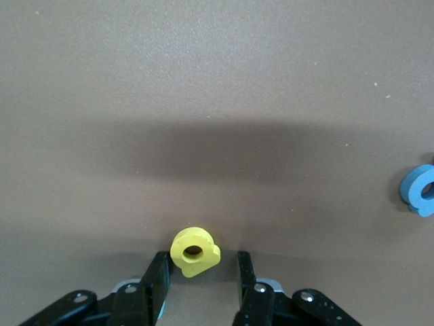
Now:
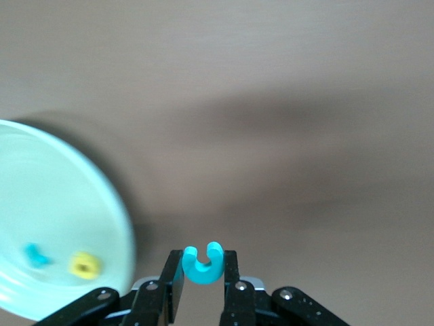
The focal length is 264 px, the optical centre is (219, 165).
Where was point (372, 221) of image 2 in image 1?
[69, 213]
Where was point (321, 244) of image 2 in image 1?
[3, 232]
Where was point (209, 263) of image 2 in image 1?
moved
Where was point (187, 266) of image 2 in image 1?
moved
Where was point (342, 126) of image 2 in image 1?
[30, 71]
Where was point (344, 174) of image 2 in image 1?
[33, 140]
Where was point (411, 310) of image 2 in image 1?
out of view
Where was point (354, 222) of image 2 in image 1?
[46, 210]
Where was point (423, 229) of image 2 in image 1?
[127, 236]
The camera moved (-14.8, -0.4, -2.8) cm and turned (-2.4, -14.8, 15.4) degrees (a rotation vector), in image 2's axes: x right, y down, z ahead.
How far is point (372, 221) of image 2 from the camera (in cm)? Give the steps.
In image 1: (69, 213)
Lens distortion: small
Without the rotation = (69, 213) rotated by (2.4, 14.8, -15.4) degrees = (164, 223)
Parallax in x = 164 − 372 = -208 px
Pixels from centre = 164 − 219 = -55 px
Depth = (focal length × move right − pixels from centre × move ahead) ÷ parallax = (264 × (-14.8) − (-55) × (-2.8)) ÷ (-208) = (-3907.2 − 154) ÷ (-208) = -4061.2 ÷ (-208) = 19.5 cm
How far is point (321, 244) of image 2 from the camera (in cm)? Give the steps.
In image 1: (3, 232)
Lens distortion: small
Without the rotation = (3, 232) rotated by (2.4, 14.8, -15.4) degrees = (119, 250)
Parallax in x = 119 − 321 = -202 px
Pixels from centre = 119 − 219 = -100 px
Depth = (focal length × move right − pixels from centre × move ahead) ÷ parallax = (264 × (-14.8) − (-100) × (-2.8)) ÷ (-202) = (-3907.2 − 280) ÷ (-202) = -4187.2 ÷ (-202) = 20.7 cm
